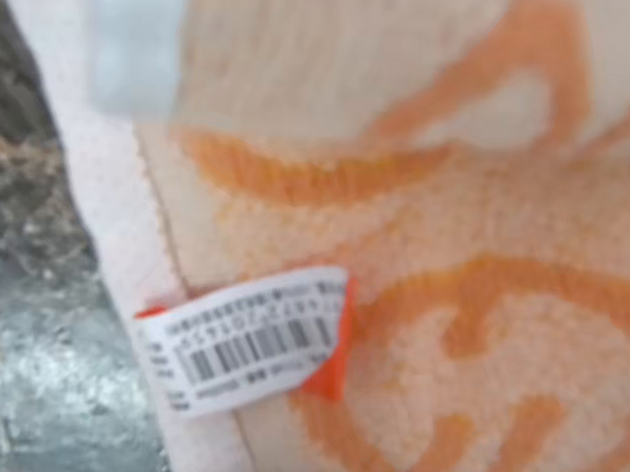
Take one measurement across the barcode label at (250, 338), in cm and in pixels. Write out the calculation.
Real span ≈ 1.6 cm
Edge pixels: (233, 286), (270, 395)
Span in pixels = √((270 - 233)² + (395 - 286)²) = 115 px
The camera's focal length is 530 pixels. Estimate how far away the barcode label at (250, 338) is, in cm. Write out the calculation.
Depth = focal length × real span / span in pixels = 530 × 1.6 / 115 = 7.4 cm
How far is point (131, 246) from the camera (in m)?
0.08
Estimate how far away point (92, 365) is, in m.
0.09
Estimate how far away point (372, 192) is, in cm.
7.0
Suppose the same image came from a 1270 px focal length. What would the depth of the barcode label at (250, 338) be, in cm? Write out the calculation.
Depth = focal length × real span / span in pixels = 1270 × 1.6 / 115 = 17.7 cm
